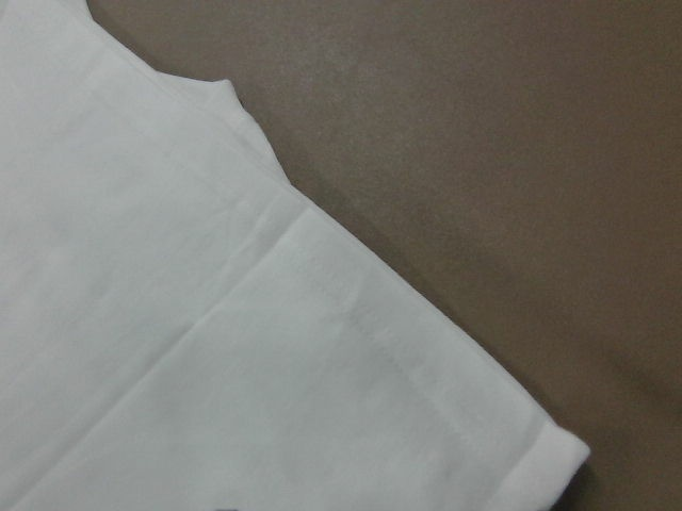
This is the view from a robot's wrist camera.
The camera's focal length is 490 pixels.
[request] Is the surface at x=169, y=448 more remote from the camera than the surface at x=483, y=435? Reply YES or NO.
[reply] YES
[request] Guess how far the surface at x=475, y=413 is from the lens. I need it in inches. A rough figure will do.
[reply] It's roughly 6 inches from the lens.
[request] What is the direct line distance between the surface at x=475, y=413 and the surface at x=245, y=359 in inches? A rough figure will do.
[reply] ~3 inches
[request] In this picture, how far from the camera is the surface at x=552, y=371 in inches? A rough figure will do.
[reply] Its depth is about 6 inches.
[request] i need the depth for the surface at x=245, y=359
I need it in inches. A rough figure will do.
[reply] Around 7 inches.
